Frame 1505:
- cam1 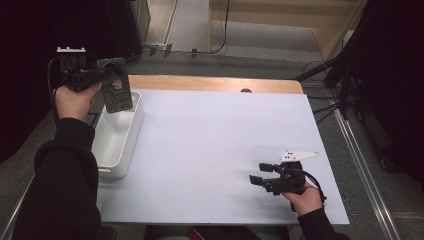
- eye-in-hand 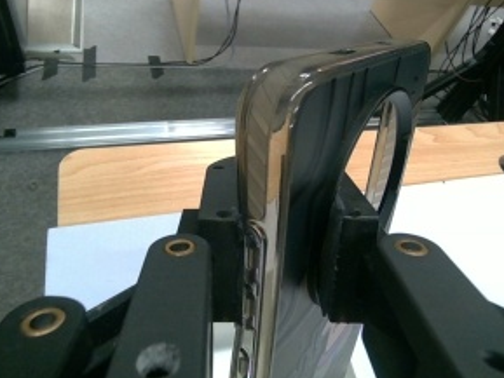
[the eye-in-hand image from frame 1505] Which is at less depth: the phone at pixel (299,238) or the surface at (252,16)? phone at pixel (299,238)
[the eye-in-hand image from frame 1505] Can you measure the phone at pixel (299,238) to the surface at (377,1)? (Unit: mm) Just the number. 2390
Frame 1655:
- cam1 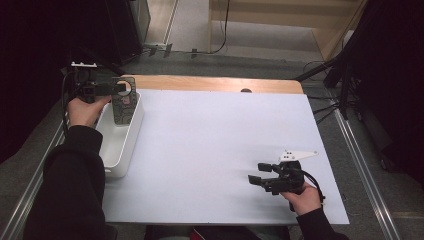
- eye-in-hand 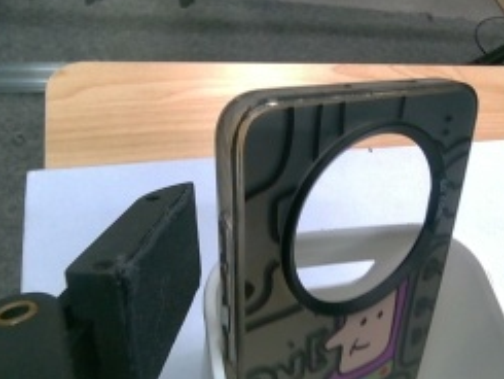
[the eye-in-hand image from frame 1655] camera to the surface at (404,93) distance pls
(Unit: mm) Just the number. 108
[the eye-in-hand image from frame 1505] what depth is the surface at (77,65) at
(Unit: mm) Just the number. 1459
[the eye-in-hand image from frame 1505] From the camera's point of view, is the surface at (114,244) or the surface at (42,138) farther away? surface at (42,138)
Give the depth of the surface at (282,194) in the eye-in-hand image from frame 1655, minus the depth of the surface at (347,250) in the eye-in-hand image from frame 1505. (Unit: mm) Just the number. 21
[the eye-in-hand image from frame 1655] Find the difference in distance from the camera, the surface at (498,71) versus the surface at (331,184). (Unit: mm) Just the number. 128
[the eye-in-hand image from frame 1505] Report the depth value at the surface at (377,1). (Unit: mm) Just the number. 2113
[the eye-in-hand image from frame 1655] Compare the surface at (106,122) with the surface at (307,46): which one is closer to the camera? surface at (106,122)
